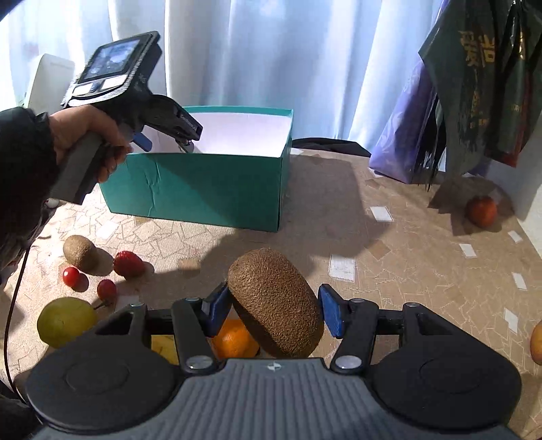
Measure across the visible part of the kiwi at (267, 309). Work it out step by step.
True span ≈ 3.9 cm
Endpoints: (245, 325), (307, 283)
Span in the image = √((307 − 245)² + (325 − 283)²) = 75 px
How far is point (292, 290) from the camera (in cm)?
12.3
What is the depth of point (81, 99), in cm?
15.6
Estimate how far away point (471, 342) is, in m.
0.052
